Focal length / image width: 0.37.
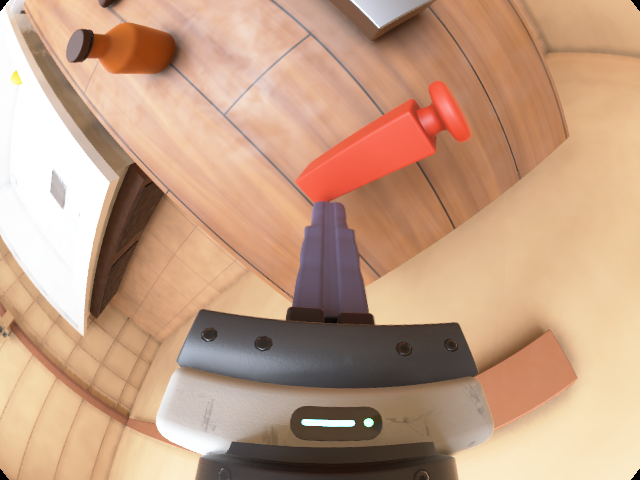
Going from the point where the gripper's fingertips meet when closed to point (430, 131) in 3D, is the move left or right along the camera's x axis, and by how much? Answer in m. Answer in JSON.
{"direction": "right", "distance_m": 0.053}

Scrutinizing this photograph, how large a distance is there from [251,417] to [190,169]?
10.62 inches

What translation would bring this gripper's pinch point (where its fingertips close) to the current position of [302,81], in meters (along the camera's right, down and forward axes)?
(-0.023, -0.132, 0.024)

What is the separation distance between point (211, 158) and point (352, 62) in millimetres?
178

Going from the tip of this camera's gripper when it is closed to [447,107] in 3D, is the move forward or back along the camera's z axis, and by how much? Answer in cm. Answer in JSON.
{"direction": "back", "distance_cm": 8.0}

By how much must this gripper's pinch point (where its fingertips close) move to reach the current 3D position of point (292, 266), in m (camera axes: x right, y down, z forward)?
(-0.042, 0.054, 0.140)

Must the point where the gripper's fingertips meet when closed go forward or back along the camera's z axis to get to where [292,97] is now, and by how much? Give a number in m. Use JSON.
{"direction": "forward", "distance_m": 0.032}

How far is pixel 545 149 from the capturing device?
198mm

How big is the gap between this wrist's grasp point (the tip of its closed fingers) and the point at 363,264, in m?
0.153

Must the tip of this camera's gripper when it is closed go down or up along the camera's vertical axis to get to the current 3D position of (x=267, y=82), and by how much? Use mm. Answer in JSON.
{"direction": "up", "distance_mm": 133}

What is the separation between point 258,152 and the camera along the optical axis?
0.754 feet

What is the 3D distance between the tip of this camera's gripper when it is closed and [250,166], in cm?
12.2

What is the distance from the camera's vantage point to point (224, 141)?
0.223 meters

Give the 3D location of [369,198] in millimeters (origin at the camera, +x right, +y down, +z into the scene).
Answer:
(54, -46, 254)

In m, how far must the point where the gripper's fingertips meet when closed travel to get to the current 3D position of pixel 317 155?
0.093

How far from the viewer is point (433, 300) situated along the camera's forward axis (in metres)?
0.392

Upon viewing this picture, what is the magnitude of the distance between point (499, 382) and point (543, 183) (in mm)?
413

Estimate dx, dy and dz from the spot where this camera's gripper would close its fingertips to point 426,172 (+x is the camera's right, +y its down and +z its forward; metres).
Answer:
(0.111, -0.054, 0.068)

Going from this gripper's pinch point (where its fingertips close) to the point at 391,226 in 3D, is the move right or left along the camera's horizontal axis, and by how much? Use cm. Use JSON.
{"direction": "right", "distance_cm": 7.9}

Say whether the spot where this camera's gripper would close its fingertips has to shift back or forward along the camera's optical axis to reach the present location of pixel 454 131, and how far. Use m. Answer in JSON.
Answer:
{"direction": "back", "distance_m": 0.074}
